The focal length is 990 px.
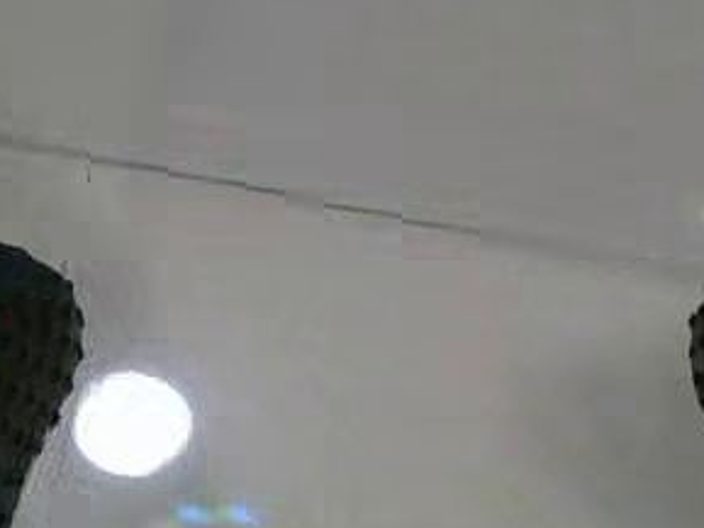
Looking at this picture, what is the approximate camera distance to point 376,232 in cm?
68.1

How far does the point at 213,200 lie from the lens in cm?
69.4

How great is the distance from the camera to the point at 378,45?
739mm

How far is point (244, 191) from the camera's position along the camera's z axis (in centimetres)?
69.6

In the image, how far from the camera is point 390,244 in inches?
26.66

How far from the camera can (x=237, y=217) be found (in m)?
0.687

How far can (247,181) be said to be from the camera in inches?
27.50

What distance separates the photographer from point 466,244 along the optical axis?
0.680 m

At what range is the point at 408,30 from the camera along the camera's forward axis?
745 mm
